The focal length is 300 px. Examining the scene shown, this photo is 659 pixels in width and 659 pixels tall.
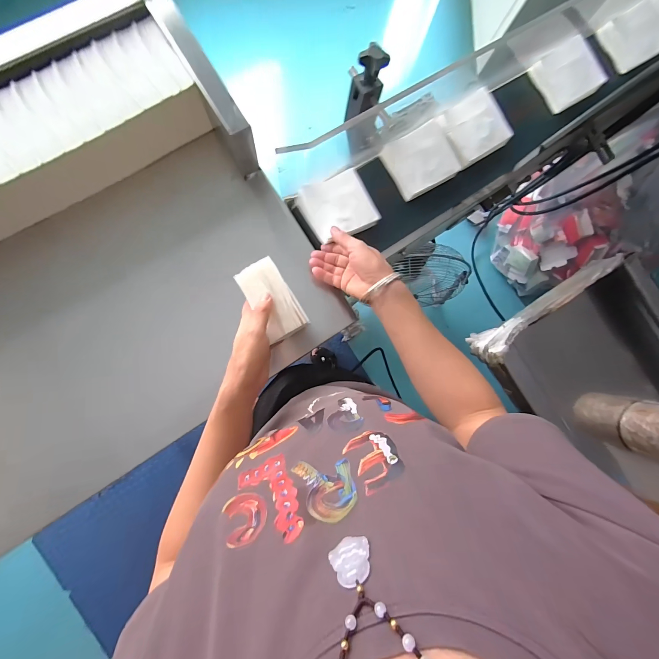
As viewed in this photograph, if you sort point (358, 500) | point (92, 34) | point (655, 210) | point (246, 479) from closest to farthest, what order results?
point (358, 500) < point (246, 479) < point (92, 34) < point (655, 210)

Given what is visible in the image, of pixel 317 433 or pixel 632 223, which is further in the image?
pixel 632 223

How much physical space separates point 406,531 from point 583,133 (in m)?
0.758

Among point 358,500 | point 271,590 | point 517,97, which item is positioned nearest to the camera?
point 271,590

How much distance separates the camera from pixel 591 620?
0.465ft

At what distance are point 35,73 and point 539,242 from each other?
1451 millimetres

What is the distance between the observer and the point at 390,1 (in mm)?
1911

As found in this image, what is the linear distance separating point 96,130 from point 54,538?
1646 mm

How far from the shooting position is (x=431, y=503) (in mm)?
197

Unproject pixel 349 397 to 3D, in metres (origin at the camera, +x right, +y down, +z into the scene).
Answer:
(0.020, 0.067, 0.291)

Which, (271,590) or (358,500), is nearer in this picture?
(271,590)

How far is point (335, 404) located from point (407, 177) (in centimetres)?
41.9

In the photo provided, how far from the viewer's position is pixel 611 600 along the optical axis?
0.143 meters

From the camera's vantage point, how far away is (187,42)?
37.9 centimetres

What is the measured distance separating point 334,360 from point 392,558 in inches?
45.43

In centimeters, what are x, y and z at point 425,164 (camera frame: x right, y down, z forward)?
(16.5, -28.4, 50.8)

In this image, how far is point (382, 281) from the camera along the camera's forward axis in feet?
1.283

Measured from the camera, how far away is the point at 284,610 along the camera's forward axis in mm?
168

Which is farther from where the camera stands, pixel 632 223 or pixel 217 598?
pixel 632 223

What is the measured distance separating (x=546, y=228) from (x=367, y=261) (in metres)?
1.138

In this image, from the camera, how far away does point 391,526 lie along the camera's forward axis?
0.625ft

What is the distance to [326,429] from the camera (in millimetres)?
265

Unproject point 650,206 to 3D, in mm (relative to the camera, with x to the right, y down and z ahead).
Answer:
(1167, -449, 1074)
